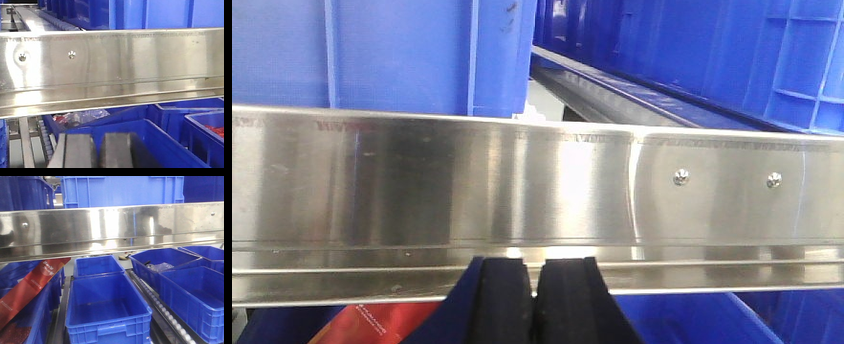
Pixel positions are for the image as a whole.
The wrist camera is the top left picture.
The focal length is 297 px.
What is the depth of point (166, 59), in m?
0.390
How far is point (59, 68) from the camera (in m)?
0.349
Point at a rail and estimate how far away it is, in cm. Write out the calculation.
Location: (143, 64)
Endpoints: (93, 31), (95, 107)
Size in the image = √((95 - 93)² + (107 - 31)²) = 76 px
True size ≈ 9.6 cm
Depth = focal length × true size / size in the image = 297 × 9.6 / 76 = 37.5 cm
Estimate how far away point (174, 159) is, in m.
0.861
